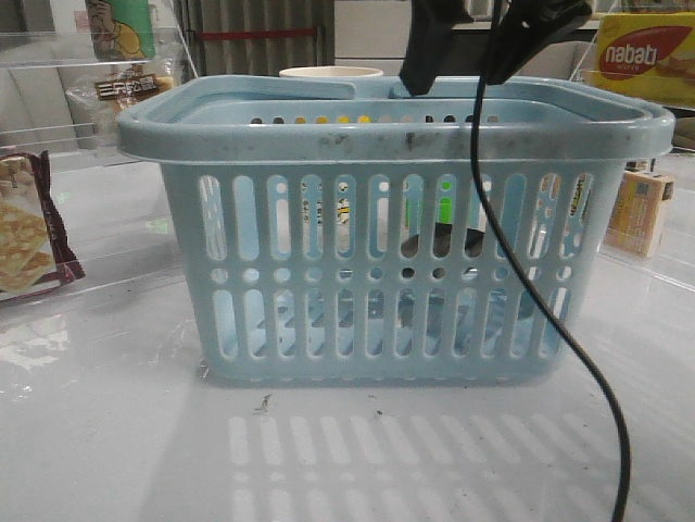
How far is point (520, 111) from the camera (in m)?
0.465
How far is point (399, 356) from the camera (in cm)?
35.3
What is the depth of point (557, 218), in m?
0.309
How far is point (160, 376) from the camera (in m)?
0.382
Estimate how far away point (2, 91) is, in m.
1.427
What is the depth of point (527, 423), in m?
0.337
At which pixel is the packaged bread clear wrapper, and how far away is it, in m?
(96, 92), 0.546 m
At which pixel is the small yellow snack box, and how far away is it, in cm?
(634, 218), 53.9 cm
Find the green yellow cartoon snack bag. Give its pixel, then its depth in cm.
(119, 29), 58.5 cm
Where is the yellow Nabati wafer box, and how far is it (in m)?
(652, 56), 0.584 m
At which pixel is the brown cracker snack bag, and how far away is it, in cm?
(36, 257), 47.2 cm
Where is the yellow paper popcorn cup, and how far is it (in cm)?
(305, 73), 66.7 cm
